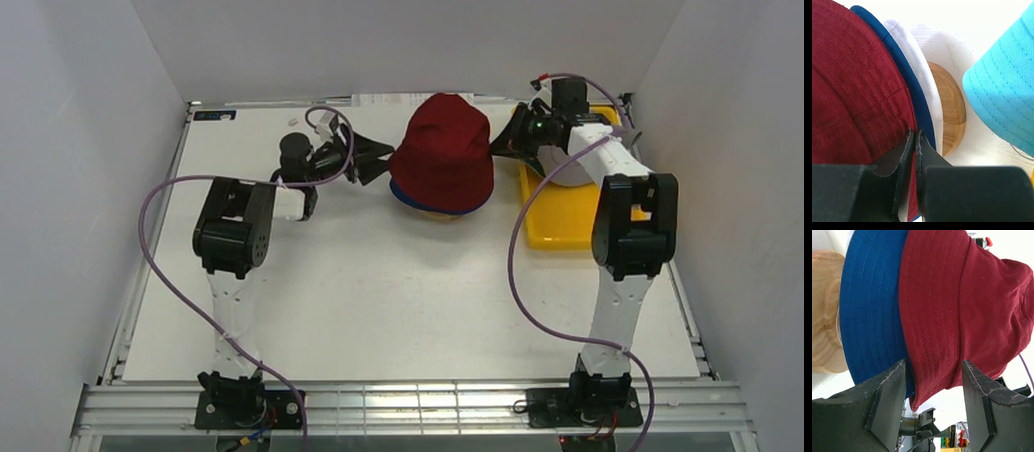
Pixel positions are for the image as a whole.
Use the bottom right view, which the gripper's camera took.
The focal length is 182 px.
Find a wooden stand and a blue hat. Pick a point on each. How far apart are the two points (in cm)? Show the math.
Wooden stand: pixel (817, 313), depth ≈ 18.2 cm
Blue hat: pixel (871, 308), depth ≈ 14.2 cm
Offset across the image ≈ 7.0 cm
Depth offset = 18.2 − 14.2 = 4.0 cm
Total distance = √(offset across the image² + depth offset²) = √(7.0² + 4.0²) = 8.1 cm
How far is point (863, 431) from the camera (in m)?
0.067
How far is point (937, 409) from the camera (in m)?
0.634
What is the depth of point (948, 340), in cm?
15.5
